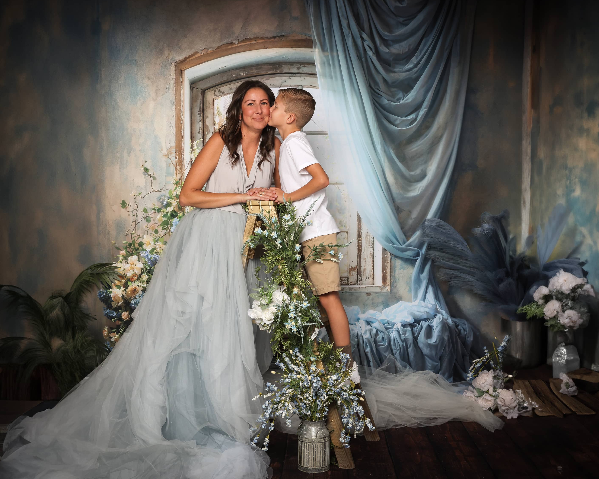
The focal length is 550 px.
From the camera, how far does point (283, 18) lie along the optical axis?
152 inches

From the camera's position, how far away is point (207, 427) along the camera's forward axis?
245cm

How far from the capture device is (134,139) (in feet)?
12.8

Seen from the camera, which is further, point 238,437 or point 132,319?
point 132,319

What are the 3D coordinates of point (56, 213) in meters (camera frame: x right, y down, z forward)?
(-1.69, -0.18, 3.85)

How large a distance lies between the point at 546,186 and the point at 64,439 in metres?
3.46

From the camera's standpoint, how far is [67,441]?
2377 mm

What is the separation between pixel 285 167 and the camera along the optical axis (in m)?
2.79

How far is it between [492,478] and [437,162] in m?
2.25

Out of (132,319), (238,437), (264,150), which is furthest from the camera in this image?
(132,319)

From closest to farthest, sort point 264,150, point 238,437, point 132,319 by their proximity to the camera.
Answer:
1. point 238,437
2. point 264,150
3. point 132,319

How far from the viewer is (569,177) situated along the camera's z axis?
383cm

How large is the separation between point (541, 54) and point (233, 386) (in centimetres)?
328

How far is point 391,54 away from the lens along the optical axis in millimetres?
3870

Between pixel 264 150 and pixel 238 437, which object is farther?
pixel 264 150

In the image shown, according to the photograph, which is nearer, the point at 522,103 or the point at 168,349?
the point at 168,349

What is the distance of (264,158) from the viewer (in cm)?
282

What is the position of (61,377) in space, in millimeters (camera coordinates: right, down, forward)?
(-1516, 880, 3530)

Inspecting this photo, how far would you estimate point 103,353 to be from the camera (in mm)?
3521

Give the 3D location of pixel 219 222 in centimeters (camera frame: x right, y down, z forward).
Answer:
(-39, -8, 269)

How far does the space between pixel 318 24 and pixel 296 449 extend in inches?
108

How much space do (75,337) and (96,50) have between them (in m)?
1.98

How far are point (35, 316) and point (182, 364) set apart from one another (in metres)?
1.67
